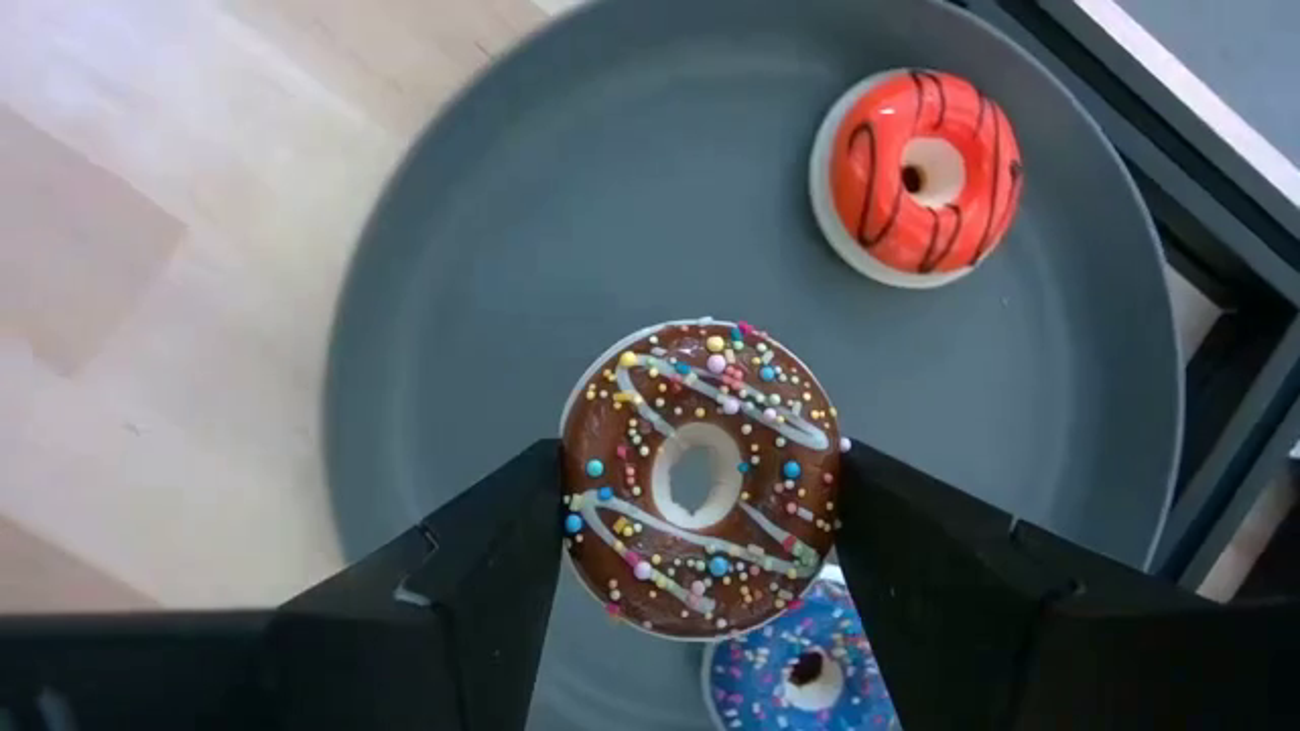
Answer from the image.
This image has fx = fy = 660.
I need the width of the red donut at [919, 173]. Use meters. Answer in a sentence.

The breadth of the red donut at [919, 173] is about 0.047 metres.

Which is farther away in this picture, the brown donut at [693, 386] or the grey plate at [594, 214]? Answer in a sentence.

Of the brown donut at [693, 386] and the grey plate at [594, 214], the one with the larger depth is the grey plate.

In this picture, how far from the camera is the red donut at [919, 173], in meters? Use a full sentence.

The camera's distance to the red donut at [919, 173] comes out to 0.151 metres.

